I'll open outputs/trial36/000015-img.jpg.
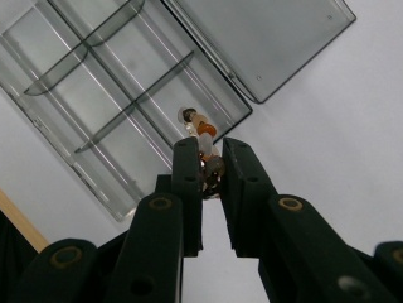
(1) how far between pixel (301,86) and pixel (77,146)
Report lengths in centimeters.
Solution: 19.6
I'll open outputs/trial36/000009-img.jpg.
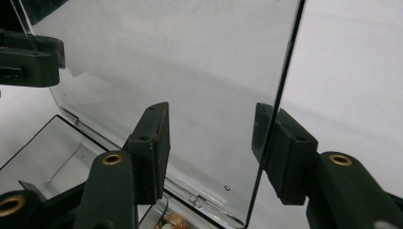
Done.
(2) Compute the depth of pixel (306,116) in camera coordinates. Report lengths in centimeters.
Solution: 19.4
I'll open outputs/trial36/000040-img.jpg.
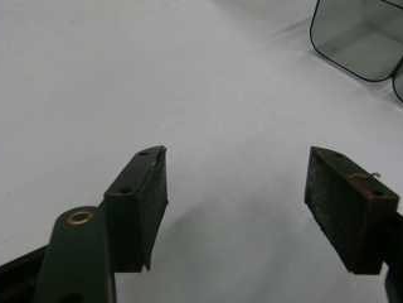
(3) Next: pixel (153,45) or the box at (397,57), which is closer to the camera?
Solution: box at (397,57)
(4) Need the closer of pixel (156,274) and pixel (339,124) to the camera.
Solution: pixel (156,274)
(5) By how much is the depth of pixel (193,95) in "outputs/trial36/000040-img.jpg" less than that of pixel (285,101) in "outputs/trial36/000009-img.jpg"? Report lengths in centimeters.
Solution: 4.5
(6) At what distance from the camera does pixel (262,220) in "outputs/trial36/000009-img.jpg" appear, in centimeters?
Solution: 15.6
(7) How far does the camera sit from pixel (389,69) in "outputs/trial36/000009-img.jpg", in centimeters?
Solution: 20.4
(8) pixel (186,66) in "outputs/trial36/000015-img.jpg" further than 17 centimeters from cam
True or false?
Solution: true
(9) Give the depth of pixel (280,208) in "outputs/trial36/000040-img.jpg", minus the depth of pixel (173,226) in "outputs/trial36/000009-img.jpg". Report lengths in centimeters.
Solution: -3.9
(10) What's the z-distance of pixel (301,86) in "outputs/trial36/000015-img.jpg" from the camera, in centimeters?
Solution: 23.6
